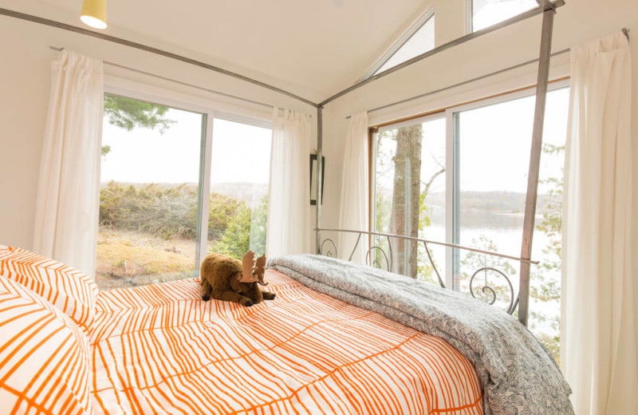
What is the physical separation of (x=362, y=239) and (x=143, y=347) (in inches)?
88.8

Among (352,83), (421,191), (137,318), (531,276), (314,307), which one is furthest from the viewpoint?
(352,83)

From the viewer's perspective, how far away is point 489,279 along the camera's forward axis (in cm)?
218

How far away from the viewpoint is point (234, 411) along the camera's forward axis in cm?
60

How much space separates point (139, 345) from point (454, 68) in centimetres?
260

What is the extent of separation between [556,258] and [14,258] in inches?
105

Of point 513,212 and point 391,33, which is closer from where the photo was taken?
point 513,212

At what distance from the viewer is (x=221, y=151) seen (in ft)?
9.20

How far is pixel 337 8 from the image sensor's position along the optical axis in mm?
2432

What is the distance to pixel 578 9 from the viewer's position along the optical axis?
5.66ft

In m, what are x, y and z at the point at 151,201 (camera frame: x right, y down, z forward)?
(-1.36, -0.05, 2.42)

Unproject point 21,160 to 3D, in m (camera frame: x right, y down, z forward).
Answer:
(-1.91, -0.30, 1.90)

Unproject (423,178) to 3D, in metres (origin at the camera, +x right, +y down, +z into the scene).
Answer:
(0.93, -0.26, 2.64)

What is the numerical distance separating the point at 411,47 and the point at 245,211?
221cm

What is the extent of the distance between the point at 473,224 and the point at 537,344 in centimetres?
124

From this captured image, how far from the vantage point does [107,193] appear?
7.32 feet

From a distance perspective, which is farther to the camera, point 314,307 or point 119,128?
point 119,128

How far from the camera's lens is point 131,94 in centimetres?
231

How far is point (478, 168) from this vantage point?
2.28 metres

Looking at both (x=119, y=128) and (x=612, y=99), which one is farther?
(x=119, y=128)

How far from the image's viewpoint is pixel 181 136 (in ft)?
8.46

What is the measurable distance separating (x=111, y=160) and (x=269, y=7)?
1.71 m

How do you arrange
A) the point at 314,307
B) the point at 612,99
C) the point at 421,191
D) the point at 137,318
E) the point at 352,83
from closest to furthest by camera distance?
1. the point at 137,318
2. the point at 314,307
3. the point at 612,99
4. the point at 421,191
5. the point at 352,83
